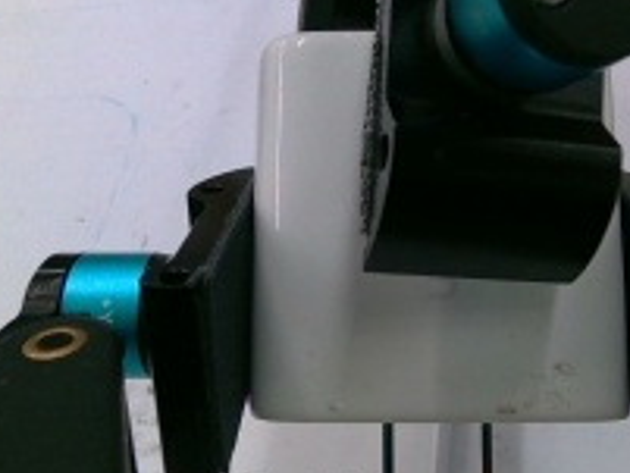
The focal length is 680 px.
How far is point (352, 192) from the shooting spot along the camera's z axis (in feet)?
0.302

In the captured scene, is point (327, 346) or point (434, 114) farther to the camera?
point (327, 346)

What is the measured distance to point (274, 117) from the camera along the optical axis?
9.4 cm

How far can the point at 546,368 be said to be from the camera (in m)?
0.088

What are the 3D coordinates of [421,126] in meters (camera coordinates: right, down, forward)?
(0.011, -0.011, 0.068)

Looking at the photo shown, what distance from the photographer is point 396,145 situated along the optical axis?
0.067 metres

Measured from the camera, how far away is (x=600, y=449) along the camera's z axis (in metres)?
0.220

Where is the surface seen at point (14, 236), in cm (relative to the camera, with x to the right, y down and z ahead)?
(-14.3, 0.0, 33.6)

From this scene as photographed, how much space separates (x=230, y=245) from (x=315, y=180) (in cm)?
1.6

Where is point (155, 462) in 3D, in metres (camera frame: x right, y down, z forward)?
(-0.059, 0.083, 0.260)

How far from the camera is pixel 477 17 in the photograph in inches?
2.36

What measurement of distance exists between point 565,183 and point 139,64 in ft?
1.121

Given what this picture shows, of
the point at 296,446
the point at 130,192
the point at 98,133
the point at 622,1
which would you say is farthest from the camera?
the point at 98,133

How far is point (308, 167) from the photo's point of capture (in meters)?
0.093

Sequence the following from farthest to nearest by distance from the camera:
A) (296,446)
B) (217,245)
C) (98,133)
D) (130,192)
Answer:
(98,133) > (130,192) > (296,446) > (217,245)

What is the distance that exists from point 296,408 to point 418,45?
0.049m

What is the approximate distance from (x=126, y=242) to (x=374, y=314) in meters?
0.244

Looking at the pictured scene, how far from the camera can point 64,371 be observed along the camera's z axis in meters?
0.069

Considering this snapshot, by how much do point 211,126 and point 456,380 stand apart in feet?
0.884

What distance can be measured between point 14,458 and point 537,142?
0.055m

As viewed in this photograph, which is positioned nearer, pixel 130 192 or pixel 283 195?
pixel 283 195

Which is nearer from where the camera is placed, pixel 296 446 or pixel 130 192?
pixel 296 446

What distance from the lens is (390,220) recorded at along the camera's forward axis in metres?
0.072
